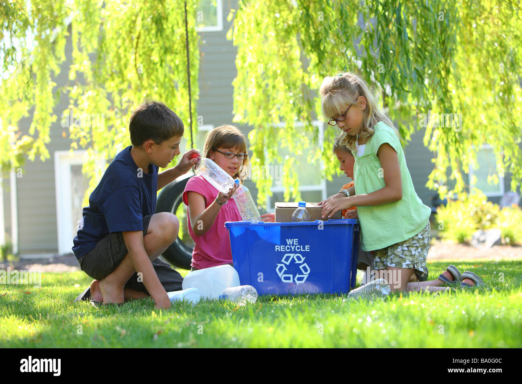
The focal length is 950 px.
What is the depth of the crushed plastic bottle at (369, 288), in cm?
590.2
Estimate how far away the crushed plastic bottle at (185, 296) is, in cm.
637.5
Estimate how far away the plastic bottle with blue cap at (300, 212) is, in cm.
673.8
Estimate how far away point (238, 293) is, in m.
6.28
